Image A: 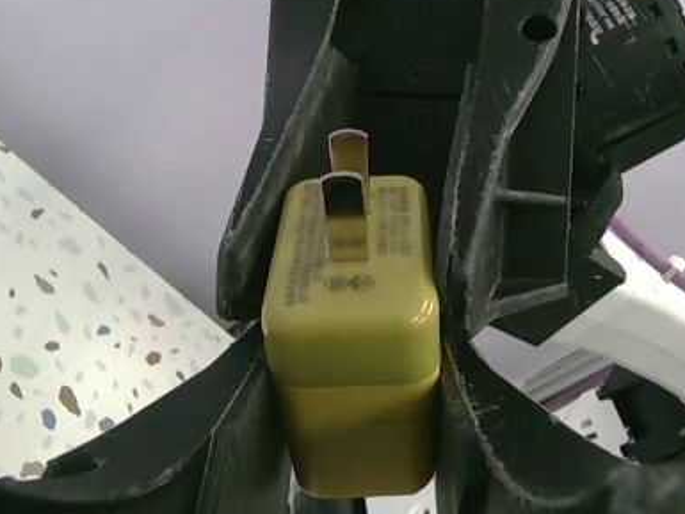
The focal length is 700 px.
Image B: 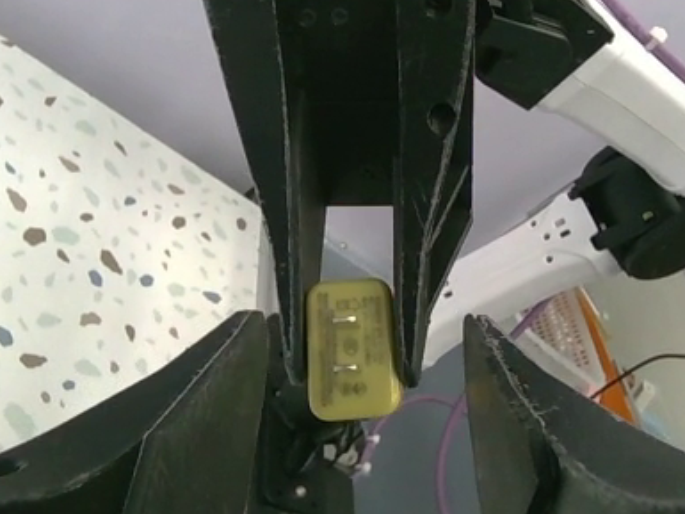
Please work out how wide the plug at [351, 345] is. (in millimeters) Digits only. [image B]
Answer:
25
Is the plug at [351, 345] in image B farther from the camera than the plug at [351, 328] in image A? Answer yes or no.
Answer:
Yes.
